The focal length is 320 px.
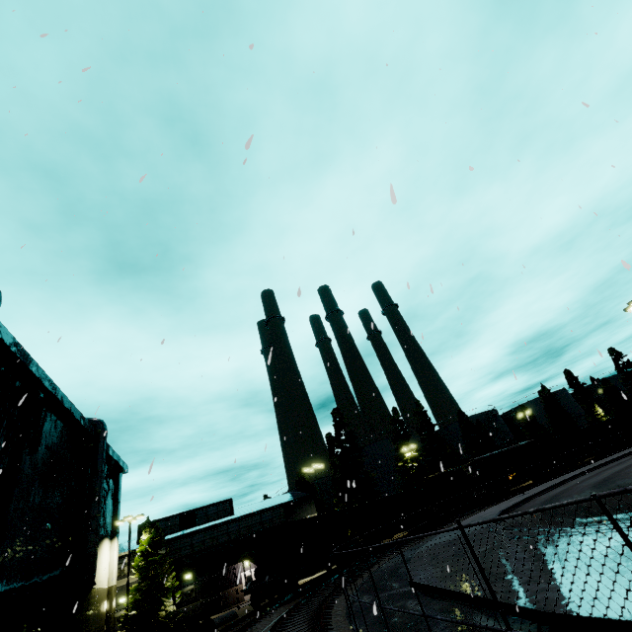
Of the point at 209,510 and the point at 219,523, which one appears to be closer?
the point at 219,523

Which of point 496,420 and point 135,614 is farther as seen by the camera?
point 496,420

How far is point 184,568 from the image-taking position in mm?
33469

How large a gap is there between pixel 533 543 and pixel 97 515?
27.2 meters

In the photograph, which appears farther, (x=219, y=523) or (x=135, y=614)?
(x=219, y=523)

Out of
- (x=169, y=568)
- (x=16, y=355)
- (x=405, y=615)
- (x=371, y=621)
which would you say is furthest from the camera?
(x=169, y=568)

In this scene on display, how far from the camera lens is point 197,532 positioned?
3556cm

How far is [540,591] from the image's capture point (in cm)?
734

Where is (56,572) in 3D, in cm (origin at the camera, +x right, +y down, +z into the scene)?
(-1688, 1669, 2058)

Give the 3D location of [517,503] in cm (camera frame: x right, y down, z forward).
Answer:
(1855, 1719, 2903)

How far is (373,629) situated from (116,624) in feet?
116

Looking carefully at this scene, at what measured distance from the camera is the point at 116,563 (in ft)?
99.4

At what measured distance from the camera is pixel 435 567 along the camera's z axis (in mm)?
14172

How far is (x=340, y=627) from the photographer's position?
10.9 metres

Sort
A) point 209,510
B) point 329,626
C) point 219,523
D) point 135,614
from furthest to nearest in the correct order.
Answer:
point 209,510 → point 219,523 → point 135,614 → point 329,626

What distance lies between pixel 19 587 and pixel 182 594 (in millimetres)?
21077

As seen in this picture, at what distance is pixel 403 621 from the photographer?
30.7 feet

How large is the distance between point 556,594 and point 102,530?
36.1m

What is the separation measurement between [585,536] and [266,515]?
35697mm

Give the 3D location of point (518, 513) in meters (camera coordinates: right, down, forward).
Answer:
(2.12, 2.07, 3.30)

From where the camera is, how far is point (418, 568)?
15492 millimetres

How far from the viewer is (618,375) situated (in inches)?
3083

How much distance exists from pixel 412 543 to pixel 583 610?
89.3ft
